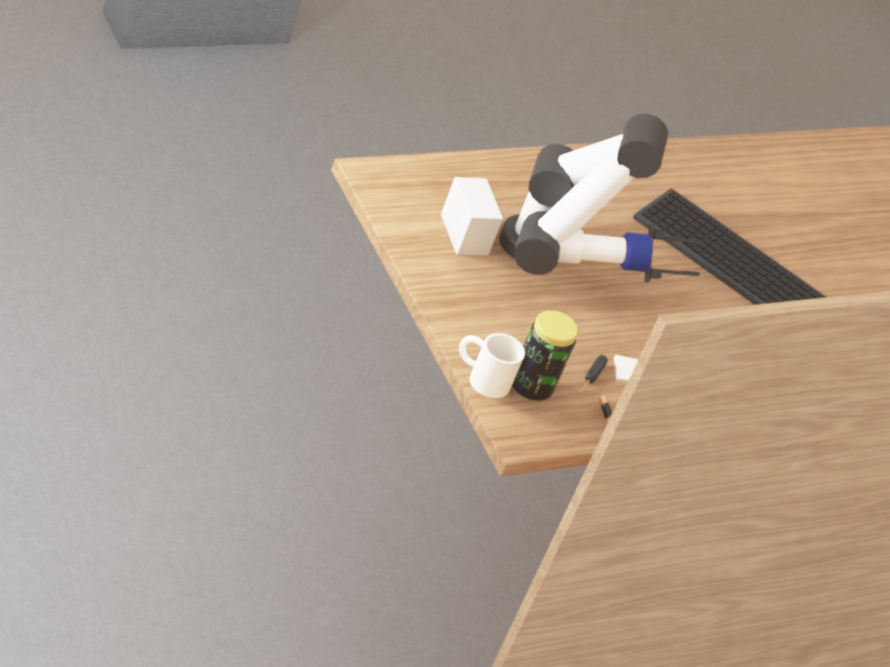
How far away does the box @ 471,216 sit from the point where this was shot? 3.93 m
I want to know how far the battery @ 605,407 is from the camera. 3.79 m
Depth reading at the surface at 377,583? 4.41 m
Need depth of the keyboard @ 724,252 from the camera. 4.18 m
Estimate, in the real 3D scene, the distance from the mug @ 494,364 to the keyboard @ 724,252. 0.67 m
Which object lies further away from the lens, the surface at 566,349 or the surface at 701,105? The surface at 701,105
